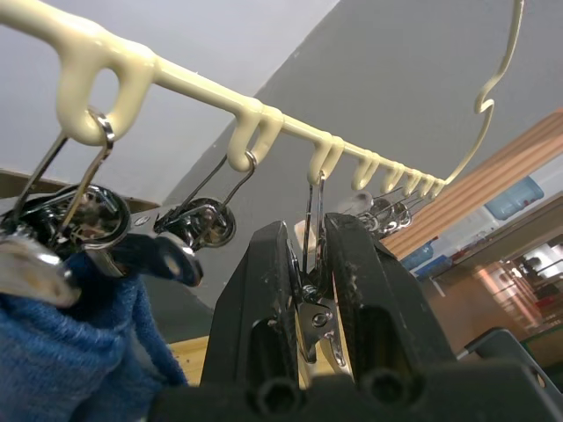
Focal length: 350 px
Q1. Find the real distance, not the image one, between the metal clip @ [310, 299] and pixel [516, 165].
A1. 0.464 meters

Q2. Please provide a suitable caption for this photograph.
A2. A gripper reaches for a clip on a cream-coloured hanging rack.

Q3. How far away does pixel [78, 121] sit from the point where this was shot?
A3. 0.077 meters

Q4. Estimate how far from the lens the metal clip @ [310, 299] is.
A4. 0.099 meters

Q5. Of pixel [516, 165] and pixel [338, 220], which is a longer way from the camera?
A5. pixel [516, 165]

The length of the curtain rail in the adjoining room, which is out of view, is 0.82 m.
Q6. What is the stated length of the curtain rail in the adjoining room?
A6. The stated length of the curtain rail is 0.82 m.

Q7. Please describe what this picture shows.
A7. A dark gripper is positioned around a metal clip hanging from a cream-coloured rack, with other metal clips and a blue fabric item hanging to the left.

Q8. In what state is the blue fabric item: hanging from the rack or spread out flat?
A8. Hanging from the rack

